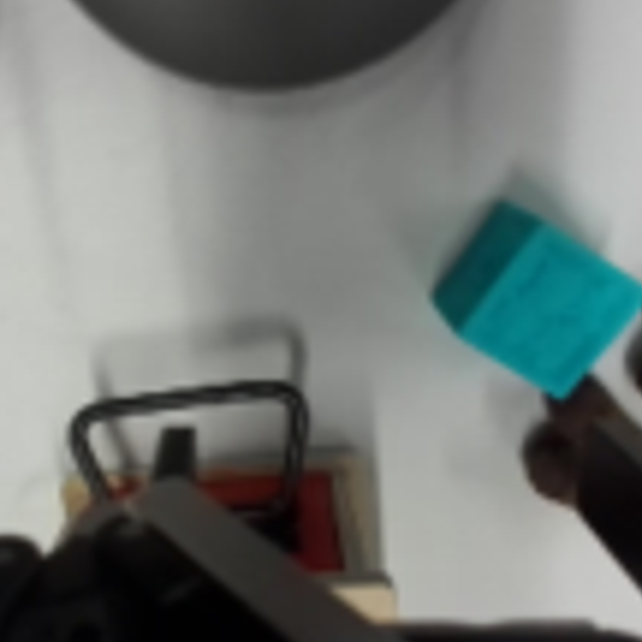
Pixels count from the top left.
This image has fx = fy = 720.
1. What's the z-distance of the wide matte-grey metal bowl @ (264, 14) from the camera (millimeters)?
296
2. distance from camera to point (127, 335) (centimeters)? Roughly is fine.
34
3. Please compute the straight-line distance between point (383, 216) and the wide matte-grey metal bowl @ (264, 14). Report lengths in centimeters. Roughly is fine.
10
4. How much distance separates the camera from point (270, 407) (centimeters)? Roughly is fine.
35
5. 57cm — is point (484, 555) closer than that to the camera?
yes
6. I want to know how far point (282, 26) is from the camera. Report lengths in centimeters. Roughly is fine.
29
